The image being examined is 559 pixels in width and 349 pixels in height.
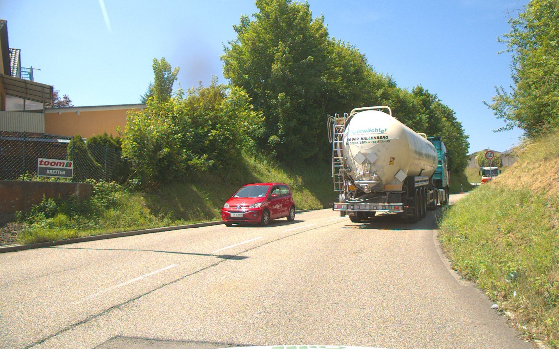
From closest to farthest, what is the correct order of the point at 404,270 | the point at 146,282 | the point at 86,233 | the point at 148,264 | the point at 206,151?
the point at 146,282
the point at 404,270
the point at 148,264
the point at 86,233
the point at 206,151

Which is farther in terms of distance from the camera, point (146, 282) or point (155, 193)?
point (155, 193)

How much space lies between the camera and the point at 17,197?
41.9 feet

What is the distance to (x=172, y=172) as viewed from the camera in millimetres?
19783

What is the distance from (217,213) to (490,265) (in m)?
14.1

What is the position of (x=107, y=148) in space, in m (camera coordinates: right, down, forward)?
(-6.22, -0.77, 16.56)

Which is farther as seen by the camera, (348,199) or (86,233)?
(348,199)

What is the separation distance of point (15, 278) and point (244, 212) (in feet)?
30.3

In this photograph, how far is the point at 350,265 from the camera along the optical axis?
29.1ft

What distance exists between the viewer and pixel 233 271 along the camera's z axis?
8373 mm

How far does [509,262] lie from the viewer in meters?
6.78

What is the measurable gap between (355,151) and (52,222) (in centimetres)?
909

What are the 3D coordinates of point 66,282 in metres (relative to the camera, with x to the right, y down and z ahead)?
(-3.46, 1.69, 7.49)

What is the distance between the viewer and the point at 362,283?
7.30 meters

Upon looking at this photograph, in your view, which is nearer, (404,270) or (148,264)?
(404,270)

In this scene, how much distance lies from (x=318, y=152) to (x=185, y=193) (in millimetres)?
17802

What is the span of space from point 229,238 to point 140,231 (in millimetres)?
2906

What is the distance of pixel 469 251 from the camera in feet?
27.8

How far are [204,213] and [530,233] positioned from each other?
540 inches

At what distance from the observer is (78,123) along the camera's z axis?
2682 centimetres

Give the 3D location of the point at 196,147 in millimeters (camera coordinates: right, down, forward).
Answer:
(-4103, -1103, 22087)

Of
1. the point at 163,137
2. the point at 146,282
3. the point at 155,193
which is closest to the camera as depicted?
the point at 146,282

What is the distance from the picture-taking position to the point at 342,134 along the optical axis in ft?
50.5
